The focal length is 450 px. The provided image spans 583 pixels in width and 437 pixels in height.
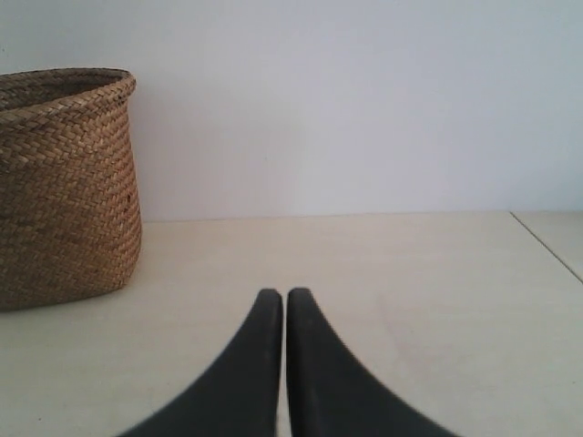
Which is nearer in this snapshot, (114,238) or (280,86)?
(114,238)

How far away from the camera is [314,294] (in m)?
0.527

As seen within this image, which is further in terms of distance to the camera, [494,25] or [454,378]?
[494,25]

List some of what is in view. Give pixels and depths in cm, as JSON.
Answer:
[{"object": "basket", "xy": [65, 181], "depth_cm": 45.5}]

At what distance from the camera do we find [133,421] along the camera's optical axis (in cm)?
38.1

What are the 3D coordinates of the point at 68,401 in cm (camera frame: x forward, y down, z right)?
(40.1, 18.0, -19.6)

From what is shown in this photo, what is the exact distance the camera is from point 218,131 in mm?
643

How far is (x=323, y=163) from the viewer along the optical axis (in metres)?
0.666

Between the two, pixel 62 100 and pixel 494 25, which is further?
pixel 494 25

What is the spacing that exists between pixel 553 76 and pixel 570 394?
41.8 cm

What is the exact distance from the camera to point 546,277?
545mm

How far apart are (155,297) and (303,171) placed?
0.906 feet

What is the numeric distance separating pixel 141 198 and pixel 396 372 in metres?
0.451

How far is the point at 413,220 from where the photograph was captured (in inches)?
26.91

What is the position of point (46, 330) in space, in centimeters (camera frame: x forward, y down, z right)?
(48.5, 14.2, -26.0)

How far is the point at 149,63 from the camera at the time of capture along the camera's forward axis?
0.600 metres

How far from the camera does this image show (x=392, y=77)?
612 mm

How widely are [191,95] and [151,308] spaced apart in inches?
11.35
